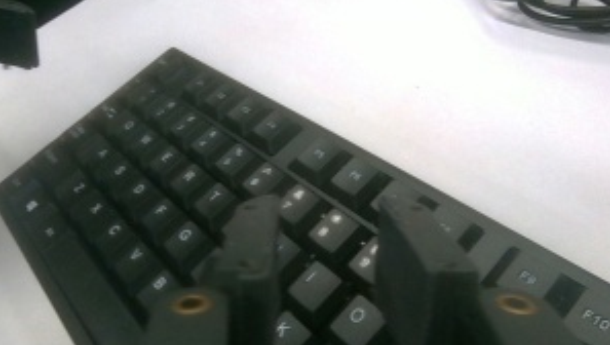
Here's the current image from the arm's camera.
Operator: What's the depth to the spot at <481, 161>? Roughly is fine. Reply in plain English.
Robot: The distance between the lens and the spot at <481, 161> is 186 mm.
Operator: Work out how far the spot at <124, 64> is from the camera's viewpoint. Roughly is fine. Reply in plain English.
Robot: The range from the camera to the spot at <124, 64> is 299 mm.
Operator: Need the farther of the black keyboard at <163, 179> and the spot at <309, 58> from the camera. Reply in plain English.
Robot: Of the black keyboard at <163, 179> and the spot at <309, 58>, the camera is farther from the spot at <309, 58>.
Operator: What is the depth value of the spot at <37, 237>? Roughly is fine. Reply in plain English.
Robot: The camera is separated from the spot at <37, 237> by 190 mm.
